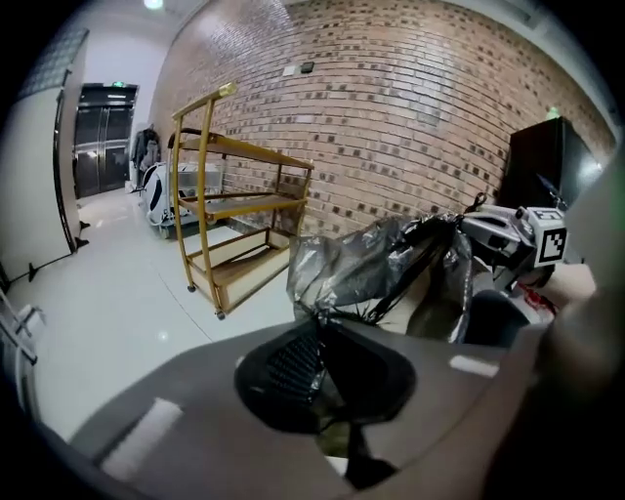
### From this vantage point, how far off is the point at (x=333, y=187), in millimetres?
887

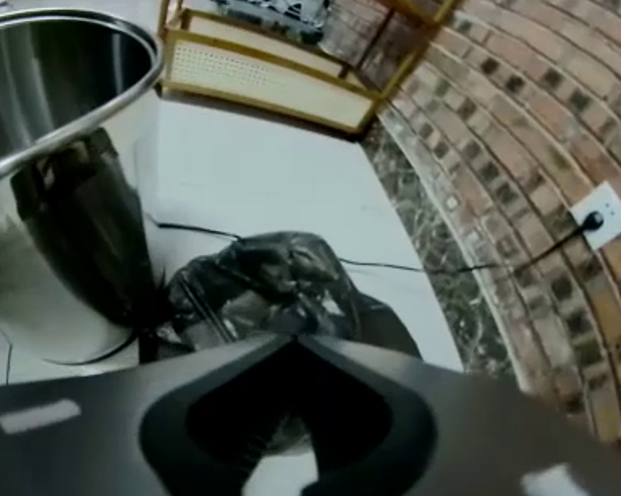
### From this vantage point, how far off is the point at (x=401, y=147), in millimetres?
678

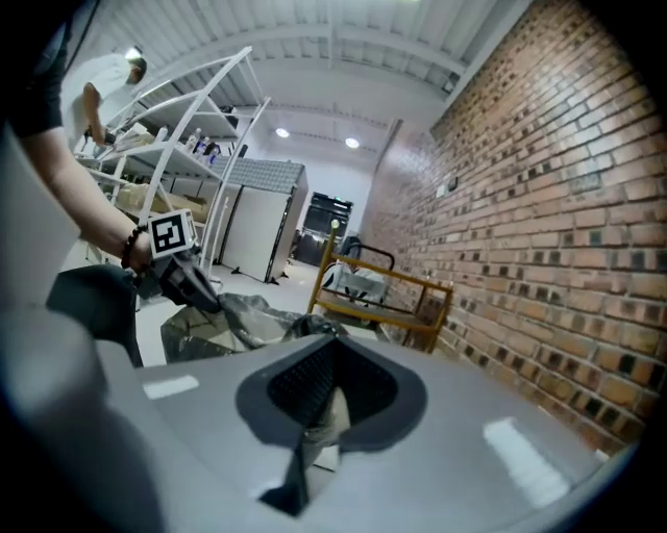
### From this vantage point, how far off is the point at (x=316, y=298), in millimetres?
692

